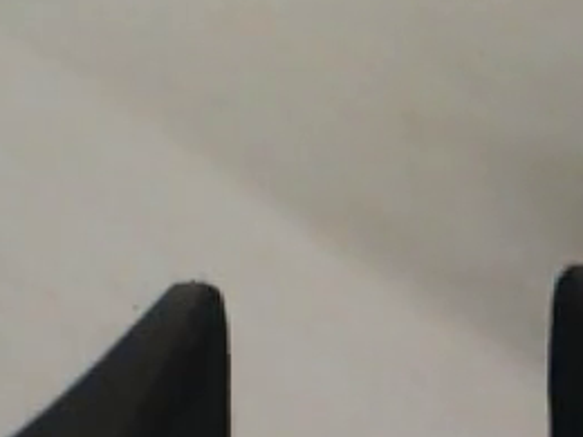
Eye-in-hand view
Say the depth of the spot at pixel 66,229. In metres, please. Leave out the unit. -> 0.259
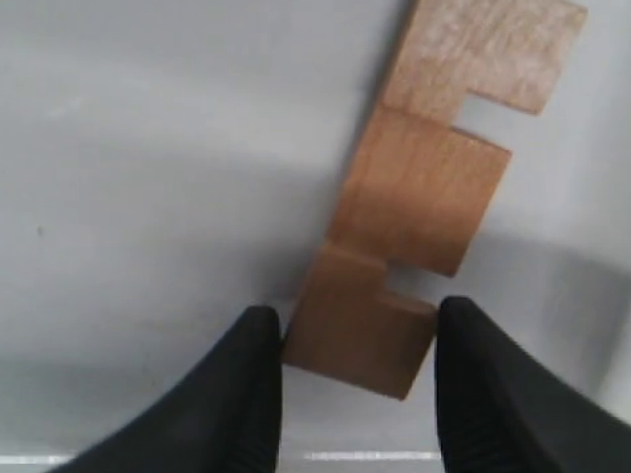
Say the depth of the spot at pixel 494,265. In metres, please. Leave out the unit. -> 0.129
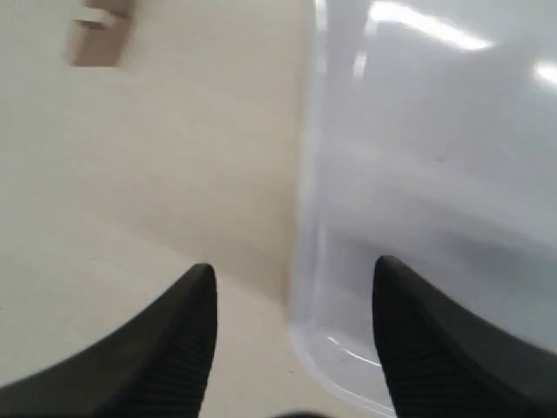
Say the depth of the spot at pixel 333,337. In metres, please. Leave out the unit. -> 0.190
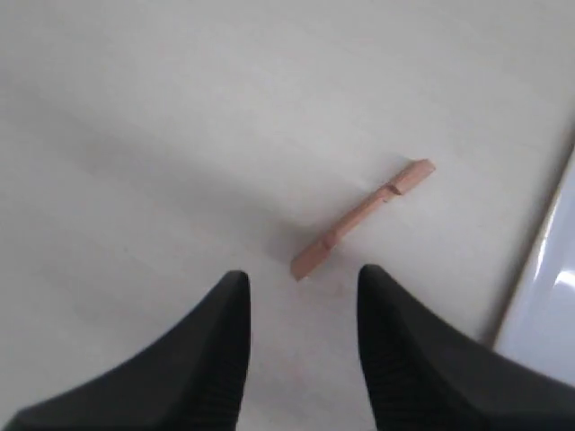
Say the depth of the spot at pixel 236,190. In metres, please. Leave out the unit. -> 0.213
